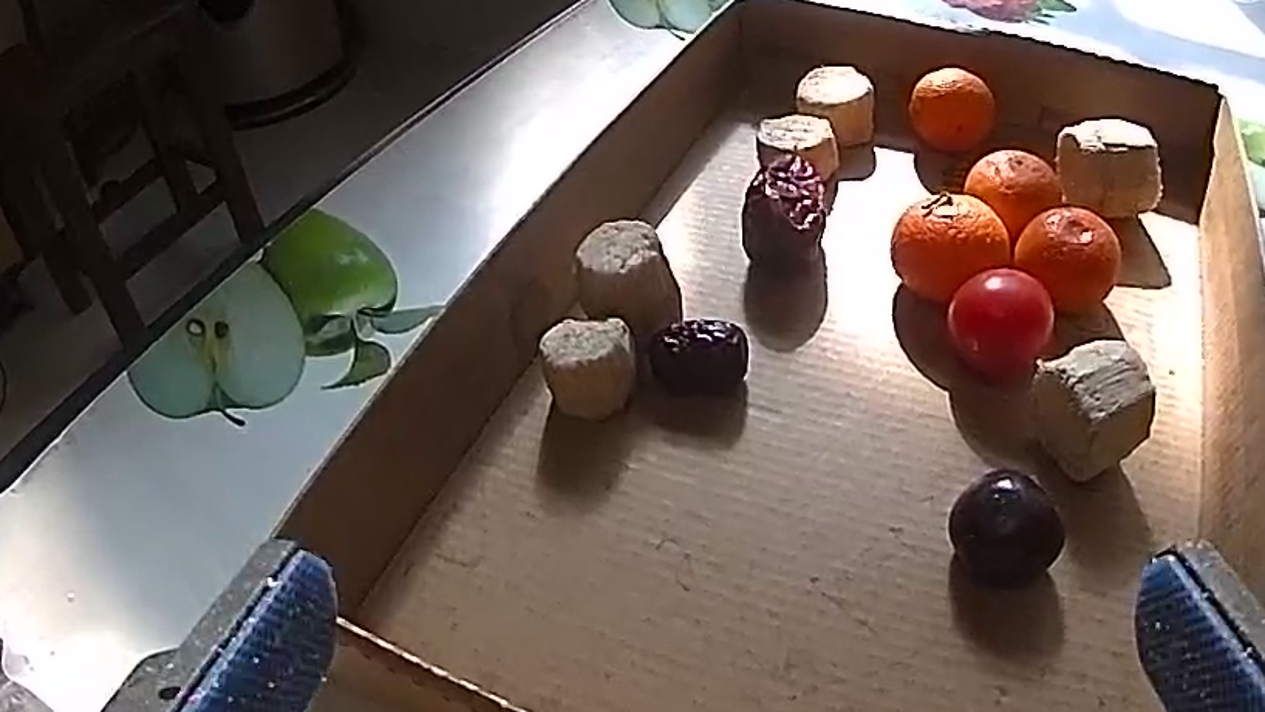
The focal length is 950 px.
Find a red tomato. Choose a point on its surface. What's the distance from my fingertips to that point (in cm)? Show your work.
Where the fingertips would meet: pixel (735, 515), depth ≈ 13.1 cm
Red tomato: pixel (1004, 311), depth ≈ 25.0 cm
Ahead = object depth - fingertip depth = 25.0 - 13.1 = 11.9 cm
Right of the fingertips ≈ 7.2 cm
Down from the fingertips ≈ -2.3 cm
Distance = √(ahead² + right² + down²) = √(11.9² + 7.2² + (-2.3)²) = 14.1 cm
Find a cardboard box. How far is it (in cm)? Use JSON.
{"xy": [712, 619], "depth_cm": 20.7}
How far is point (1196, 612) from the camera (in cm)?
9.1
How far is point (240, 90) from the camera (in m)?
1.794
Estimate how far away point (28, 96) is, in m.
1.123
